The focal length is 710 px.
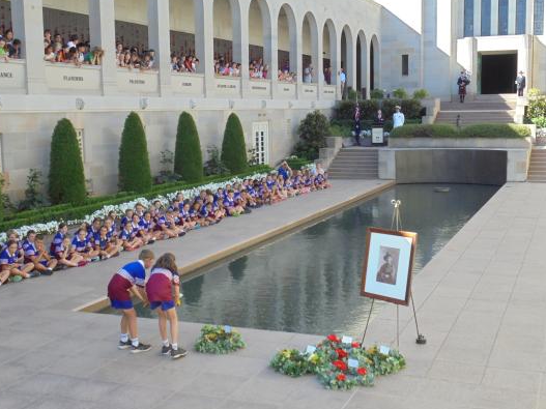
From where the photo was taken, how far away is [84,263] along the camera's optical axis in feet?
49.0

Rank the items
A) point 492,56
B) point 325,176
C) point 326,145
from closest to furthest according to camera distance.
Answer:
point 325,176 → point 326,145 → point 492,56

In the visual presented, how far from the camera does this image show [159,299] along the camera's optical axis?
8.87 m

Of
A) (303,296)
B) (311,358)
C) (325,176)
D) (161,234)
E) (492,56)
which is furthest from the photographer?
(492,56)

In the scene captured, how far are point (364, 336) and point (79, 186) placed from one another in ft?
37.2

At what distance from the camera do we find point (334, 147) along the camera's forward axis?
111 feet

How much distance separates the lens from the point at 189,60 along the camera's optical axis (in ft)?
84.7

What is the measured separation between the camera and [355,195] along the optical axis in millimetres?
26212

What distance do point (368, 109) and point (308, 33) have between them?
1050 centimetres

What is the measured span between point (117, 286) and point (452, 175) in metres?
24.9

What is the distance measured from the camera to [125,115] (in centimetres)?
2183

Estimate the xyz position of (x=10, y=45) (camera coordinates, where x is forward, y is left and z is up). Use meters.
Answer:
(17.72, 6.54, 3.98)

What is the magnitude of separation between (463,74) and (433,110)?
32.7ft

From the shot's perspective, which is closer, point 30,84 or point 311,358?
point 311,358

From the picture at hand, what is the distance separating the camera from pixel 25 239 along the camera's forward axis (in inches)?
563

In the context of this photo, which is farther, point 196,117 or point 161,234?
point 196,117

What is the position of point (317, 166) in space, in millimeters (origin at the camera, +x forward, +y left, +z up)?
(30209, -1892, 1628)

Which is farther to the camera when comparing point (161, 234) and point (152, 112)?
point (152, 112)

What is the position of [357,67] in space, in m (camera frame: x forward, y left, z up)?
(51.42, -6.14, 9.89)

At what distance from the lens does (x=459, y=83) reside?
45.3 meters

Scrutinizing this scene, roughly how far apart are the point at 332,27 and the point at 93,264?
92.1 feet

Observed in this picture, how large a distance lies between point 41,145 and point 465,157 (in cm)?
1932

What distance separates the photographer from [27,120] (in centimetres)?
1806
